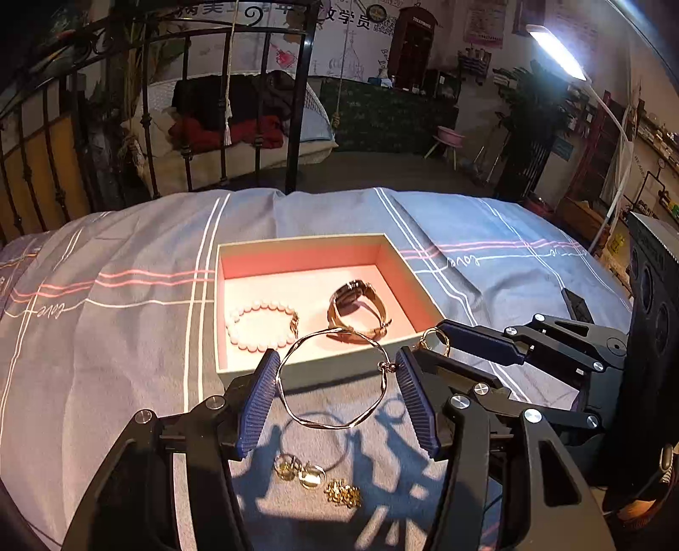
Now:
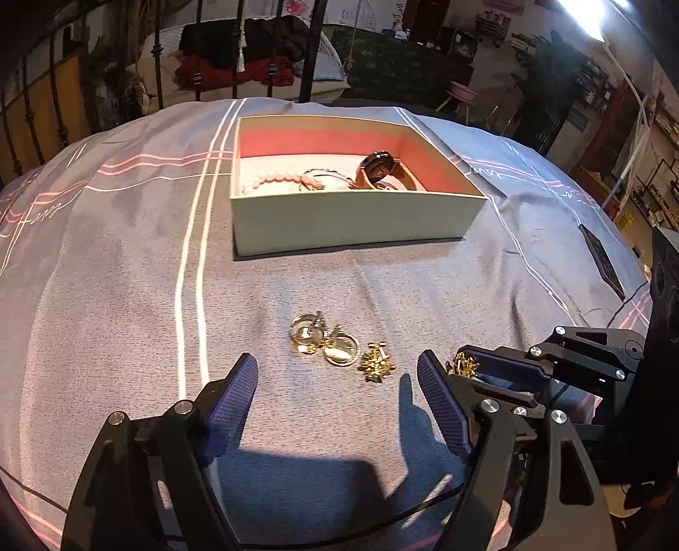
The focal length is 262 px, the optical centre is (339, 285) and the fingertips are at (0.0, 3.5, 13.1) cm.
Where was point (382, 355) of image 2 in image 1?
[344, 486]
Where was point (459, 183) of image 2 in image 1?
[425, 306]
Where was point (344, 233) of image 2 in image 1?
[315, 380]
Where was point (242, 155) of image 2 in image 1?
[225, 278]
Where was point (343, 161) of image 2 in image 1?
[320, 279]
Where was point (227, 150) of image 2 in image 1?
[212, 269]
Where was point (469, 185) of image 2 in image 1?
[433, 309]
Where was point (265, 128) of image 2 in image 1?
[243, 253]
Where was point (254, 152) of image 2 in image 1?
[236, 274]
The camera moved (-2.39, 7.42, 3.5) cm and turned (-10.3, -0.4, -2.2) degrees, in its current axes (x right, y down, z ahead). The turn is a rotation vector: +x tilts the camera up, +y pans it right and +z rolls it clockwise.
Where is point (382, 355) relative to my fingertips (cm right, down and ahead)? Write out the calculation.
Match in image 1: (344, 486)
Lens distortion: too large to triangulate
Depth by eye ≈ 13.8 cm
Right of the camera ≈ 2.4 cm
Down from the camera ≈ 3.8 cm
From the fingertips = (right, down, depth) − fingertips = (2.4, 3.8, 13.8) − (0.0, 3.5, 13.1) = (2.4, 0.3, 0.7) cm
Between the fingers? maybe
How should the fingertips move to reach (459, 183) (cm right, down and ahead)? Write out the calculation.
Match in image 1: (425, 306)
Lens distortion: too large to triangulate
Depth by eye ≈ 21.3 cm
Right of the camera ≈ 11.3 cm
Down from the camera ≈ -9.6 cm
From the fingertips = (right, down, depth) − fingertips = (11.3, -9.6, 21.3) − (0.0, 3.5, 13.1) = (11.3, -13.1, 8.2) cm
Between the fingers? no
